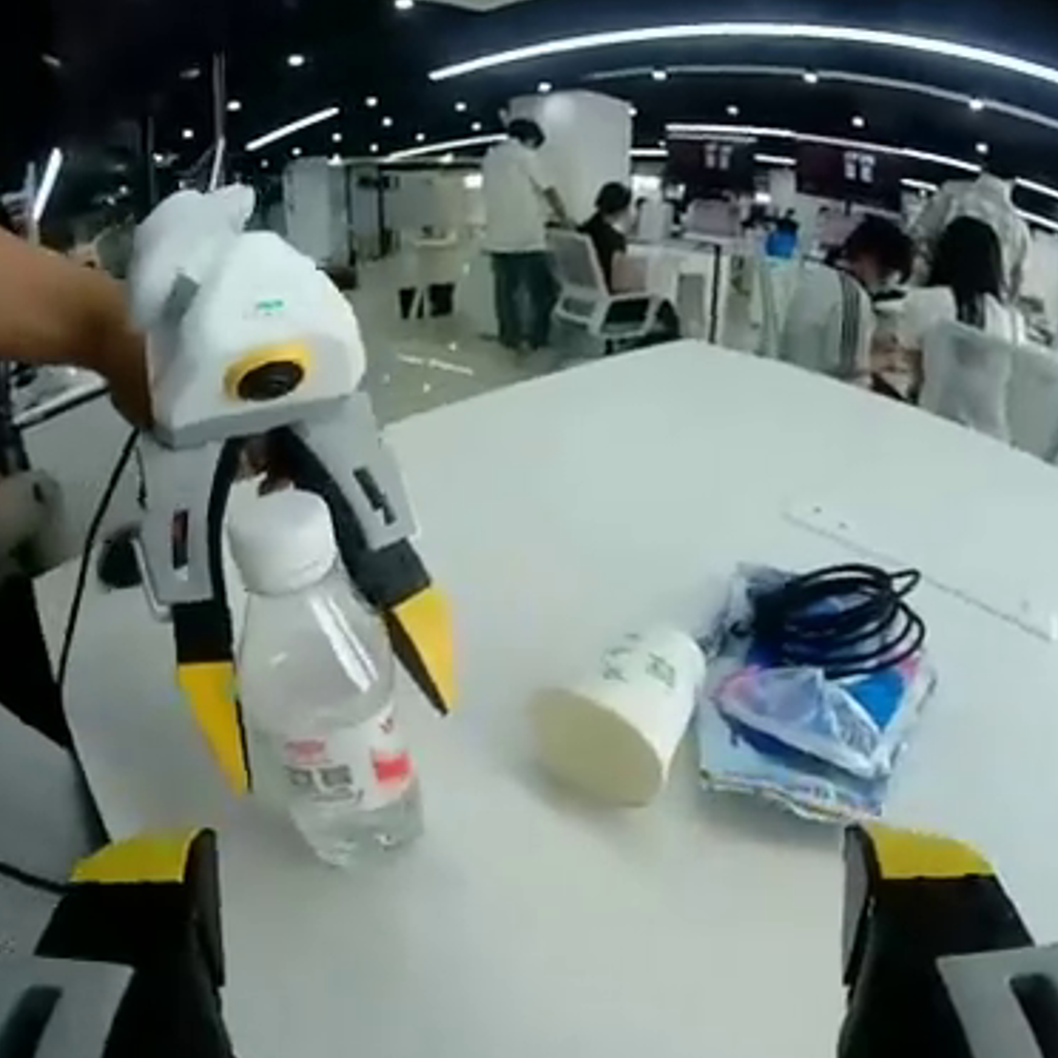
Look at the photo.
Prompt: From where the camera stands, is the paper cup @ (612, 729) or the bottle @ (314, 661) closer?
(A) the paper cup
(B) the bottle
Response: (B) the bottle

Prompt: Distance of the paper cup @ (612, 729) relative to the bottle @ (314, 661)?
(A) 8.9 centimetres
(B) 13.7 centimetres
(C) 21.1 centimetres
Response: (B) 13.7 centimetres

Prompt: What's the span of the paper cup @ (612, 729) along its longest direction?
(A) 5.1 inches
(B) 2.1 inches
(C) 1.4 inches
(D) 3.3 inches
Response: (D) 3.3 inches

